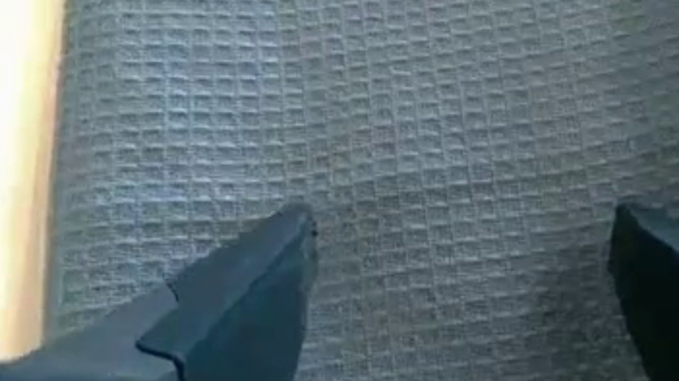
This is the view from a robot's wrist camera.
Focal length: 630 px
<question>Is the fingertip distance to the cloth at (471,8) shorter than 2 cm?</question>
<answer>No</answer>
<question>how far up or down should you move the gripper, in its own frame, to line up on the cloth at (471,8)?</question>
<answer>3.3 cm up</answer>
